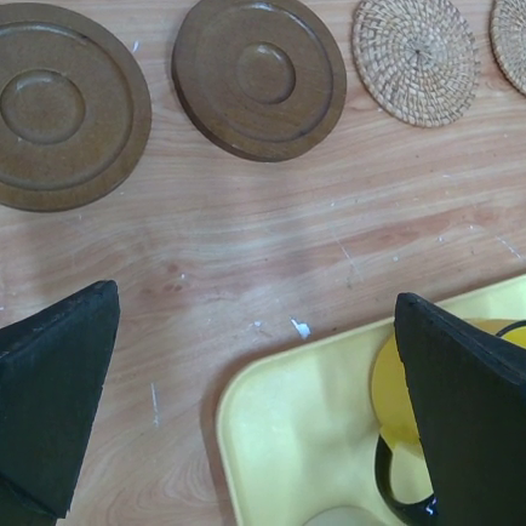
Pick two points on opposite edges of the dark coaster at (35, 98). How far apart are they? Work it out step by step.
Physical size ≈ 10.9 cm
Edge pixels: (35, 4), (35, 210)
Size in the image = 210 - 4 = 206 px
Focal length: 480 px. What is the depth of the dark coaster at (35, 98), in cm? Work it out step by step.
Depth = focal length * physical size / size in the image = 480 * 10.9 / 206 = 25.4 cm
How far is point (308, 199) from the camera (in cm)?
29.4
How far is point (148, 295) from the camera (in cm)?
25.6
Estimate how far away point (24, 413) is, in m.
0.091
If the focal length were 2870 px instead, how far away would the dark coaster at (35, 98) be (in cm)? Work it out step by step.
Depth = focal length * physical size / size in the image = 2870 * 10.9 / 206 = 151.9 cm
